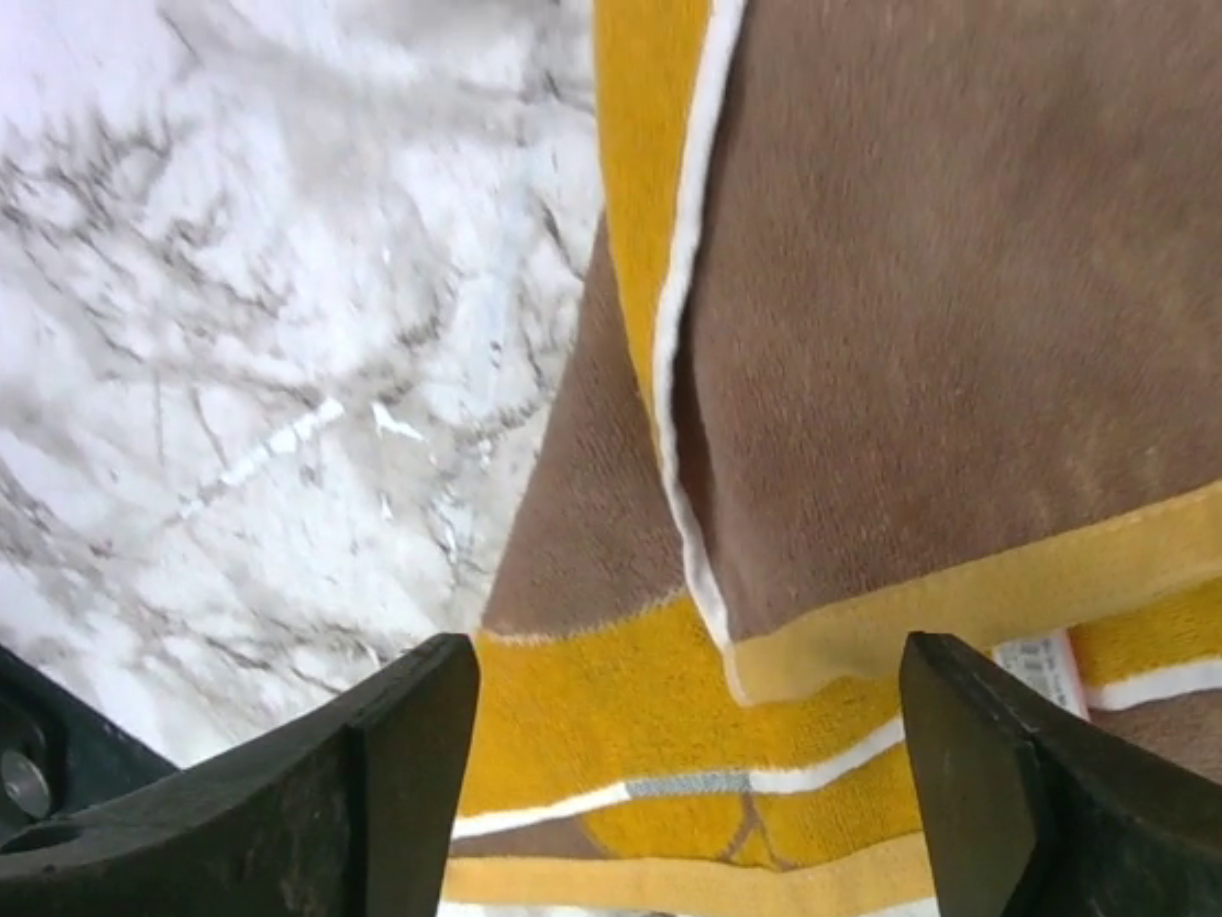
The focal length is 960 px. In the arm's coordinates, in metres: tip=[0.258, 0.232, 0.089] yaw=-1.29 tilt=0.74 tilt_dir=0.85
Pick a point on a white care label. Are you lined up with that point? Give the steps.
White care label: at (1047, 658)
Spot straight below the gripper: (796, 572)
Offset right in the picture ≈ 0.047 m
Offset up in the picture ≈ -0.015 m
Picture right, in the arm's axes = (cos(yaw), sin(yaw)) = (cos(-1.29), sin(-1.29)) = (0.277, -0.961)
Picture up, in the arm's axes = (-sin(yaw), cos(yaw)) = (0.961, 0.277)
Move = offset right × picture right + offset up × picture up = 0.047 × (0.277, -0.961) + (-0.015) × (0.961, 0.277) = (-0.001, -0.049) m
New position = tip + move = (0.258, 0.232) + (-0.001, -0.049) = (0.257, 0.183) m
Length of the move = √((-0.001)² + (-0.049)²) = 0.049 m
Lined up (within 0.02 m)? 0.049 ≥ 0.02, so no
